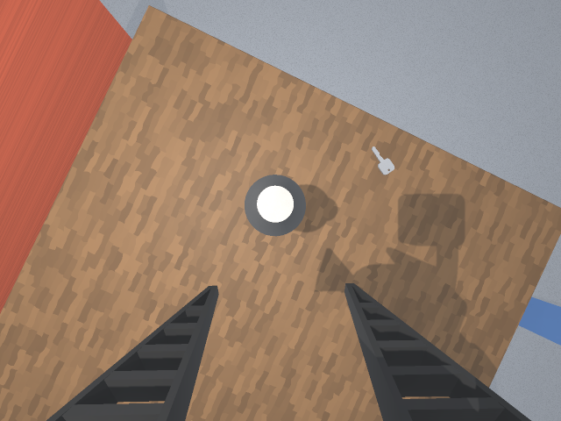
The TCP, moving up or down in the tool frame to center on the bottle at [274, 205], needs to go 0.4cm up.
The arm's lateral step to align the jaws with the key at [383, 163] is 18.2cm to the right.
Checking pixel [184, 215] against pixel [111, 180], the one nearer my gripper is pixel [184, 215].
